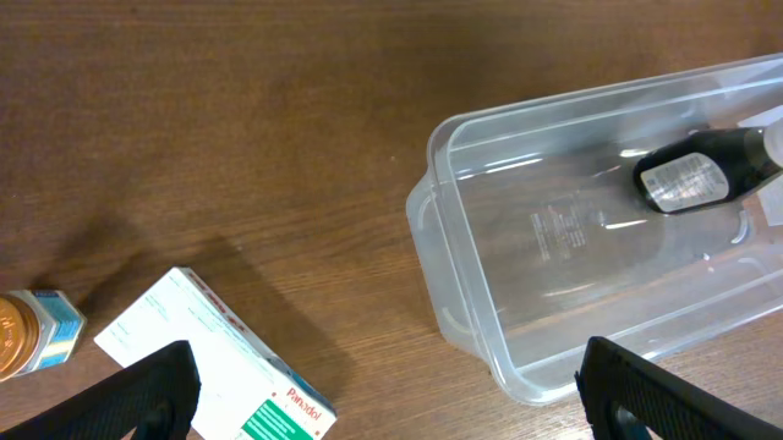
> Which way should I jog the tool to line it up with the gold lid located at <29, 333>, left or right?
left
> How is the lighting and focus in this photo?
The scene is well lit with visible shadows, and most of it is reasonably sharp.
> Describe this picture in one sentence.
A gripper's two black fingers are seen above a brown wooden surface with a clear plastic bin containing a dark bottle on the right, and a white box and a small container with an orange-brown lid on the left.
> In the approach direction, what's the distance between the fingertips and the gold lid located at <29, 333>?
approximately 6.5cm
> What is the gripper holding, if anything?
Nothing; it looks empty.
